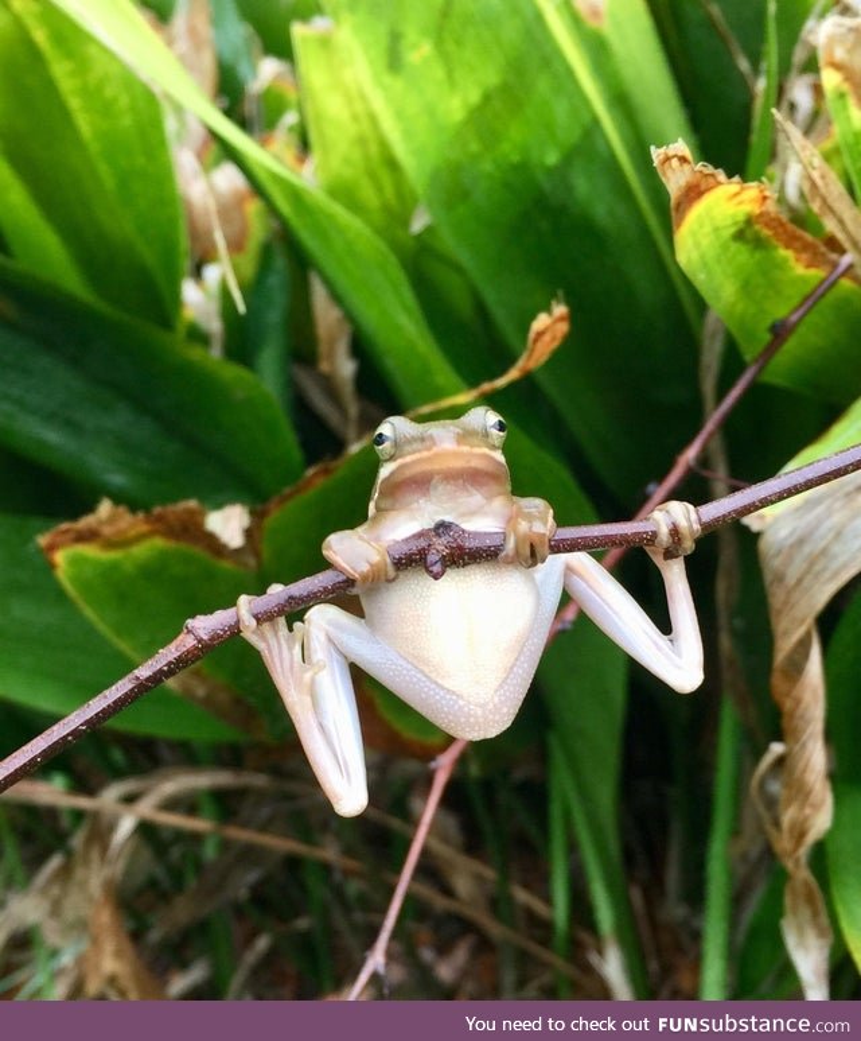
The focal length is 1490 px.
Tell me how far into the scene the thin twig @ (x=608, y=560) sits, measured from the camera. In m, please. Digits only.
0.244
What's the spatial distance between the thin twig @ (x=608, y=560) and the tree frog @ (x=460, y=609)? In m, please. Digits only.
0.055
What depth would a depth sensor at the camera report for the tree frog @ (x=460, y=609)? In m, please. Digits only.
0.195
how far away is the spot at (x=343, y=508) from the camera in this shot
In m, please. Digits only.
0.242
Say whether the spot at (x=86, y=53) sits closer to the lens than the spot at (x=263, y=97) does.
Yes.
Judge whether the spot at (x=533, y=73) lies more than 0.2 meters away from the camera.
Yes.
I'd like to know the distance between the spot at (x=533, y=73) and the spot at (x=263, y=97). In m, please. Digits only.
0.107
